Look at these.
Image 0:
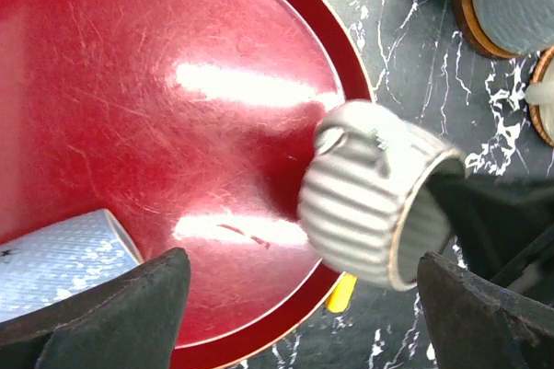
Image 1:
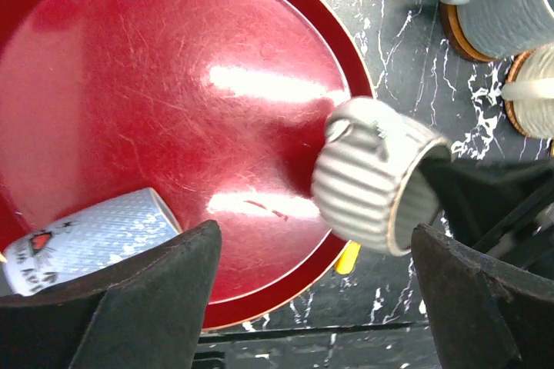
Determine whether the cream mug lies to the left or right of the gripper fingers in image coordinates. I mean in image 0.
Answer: Right.
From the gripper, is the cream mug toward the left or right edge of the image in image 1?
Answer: Right.
